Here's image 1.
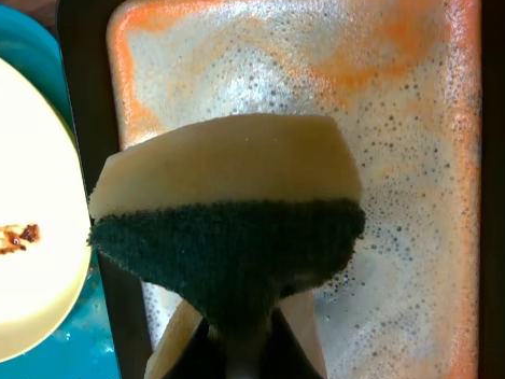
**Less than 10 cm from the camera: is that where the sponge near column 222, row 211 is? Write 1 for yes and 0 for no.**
1

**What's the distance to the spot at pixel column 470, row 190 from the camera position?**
Around 17.0 cm

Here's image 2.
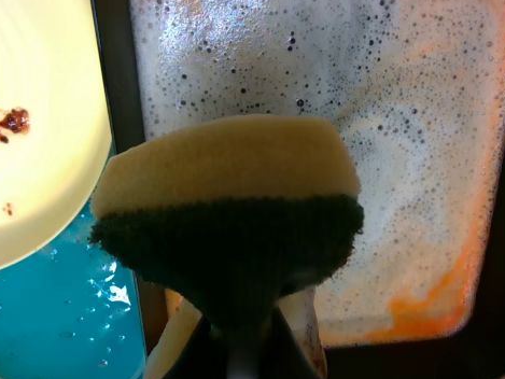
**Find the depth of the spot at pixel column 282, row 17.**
Around 14.8 cm

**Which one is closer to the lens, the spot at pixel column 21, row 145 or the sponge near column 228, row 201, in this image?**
The sponge near column 228, row 201

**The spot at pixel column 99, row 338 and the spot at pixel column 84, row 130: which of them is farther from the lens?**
The spot at pixel column 99, row 338

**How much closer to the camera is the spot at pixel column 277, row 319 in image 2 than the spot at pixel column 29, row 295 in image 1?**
13.2 cm

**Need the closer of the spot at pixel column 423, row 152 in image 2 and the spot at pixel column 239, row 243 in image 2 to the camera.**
The spot at pixel column 239, row 243 in image 2

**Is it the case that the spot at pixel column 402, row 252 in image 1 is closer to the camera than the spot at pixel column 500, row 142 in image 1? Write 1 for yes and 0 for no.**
0

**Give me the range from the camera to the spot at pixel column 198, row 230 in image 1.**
Around 6.8 cm

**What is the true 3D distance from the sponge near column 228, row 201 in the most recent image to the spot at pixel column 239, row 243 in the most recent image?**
Around 0.8 cm

